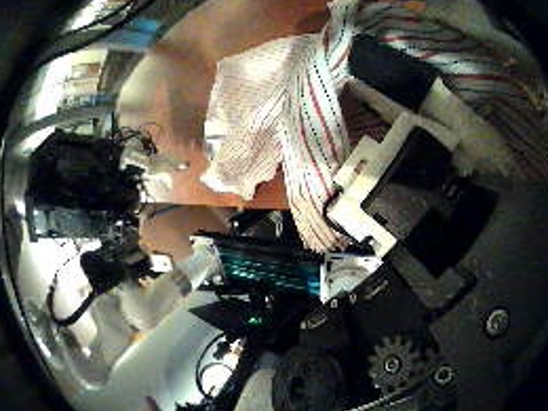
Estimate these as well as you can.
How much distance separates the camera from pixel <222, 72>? 24.4 centimeters
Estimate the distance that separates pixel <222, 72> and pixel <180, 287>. 53.3 centimeters
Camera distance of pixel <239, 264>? 47.4 centimeters
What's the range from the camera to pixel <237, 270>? 48.8 centimeters
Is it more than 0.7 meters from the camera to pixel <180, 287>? No
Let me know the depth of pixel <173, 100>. 34.9 centimeters
